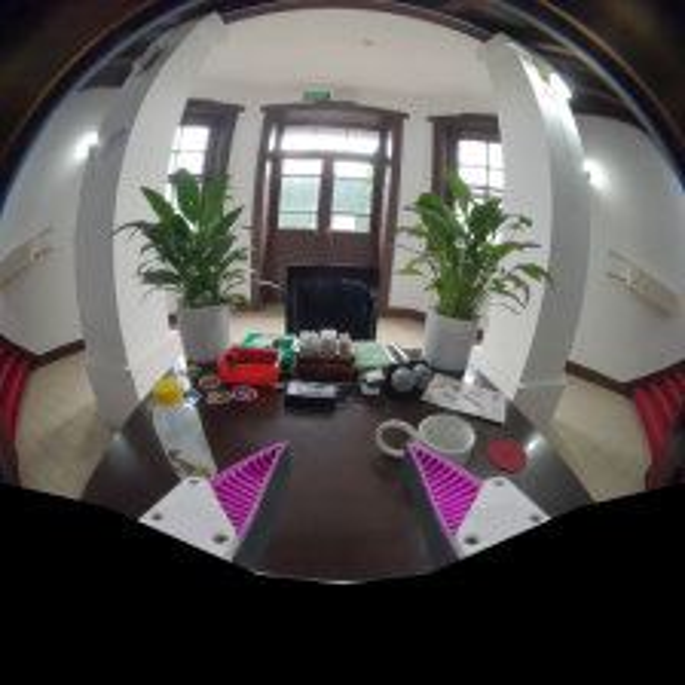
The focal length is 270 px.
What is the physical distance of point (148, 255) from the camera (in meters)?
1.132

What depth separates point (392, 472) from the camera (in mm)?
388

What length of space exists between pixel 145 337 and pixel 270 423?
49.05 inches

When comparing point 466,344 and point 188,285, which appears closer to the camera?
point 188,285

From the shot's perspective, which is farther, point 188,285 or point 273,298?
point 273,298

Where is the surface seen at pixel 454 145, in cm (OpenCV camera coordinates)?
(160.8, -285.2, 282.8)

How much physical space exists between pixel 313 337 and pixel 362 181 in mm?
3614

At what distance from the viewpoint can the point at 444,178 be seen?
298.1cm

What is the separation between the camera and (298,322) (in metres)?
1.179

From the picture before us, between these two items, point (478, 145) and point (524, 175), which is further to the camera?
point (478, 145)

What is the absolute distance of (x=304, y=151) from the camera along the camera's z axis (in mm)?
3162

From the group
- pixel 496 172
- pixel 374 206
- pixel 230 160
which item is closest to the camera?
pixel 496 172

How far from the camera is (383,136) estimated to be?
3.092 metres

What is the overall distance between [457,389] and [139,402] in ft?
5.007

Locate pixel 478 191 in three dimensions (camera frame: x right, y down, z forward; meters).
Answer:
(1.840, -2.048, 2.870)

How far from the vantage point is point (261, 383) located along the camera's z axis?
597 millimetres

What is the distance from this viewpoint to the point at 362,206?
3.578m

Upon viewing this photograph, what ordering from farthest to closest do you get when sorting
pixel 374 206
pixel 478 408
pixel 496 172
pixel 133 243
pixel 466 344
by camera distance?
pixel 374 206, pixel 496 172, pixel 133 243, pixel 466 344, pixel 478 408

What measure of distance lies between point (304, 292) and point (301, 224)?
292.9 cm

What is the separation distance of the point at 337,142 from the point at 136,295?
3.559m

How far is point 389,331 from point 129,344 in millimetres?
2775

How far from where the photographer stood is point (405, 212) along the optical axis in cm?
331.3

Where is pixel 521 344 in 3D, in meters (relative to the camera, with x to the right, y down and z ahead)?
(0.953, 0.013, 1.204)
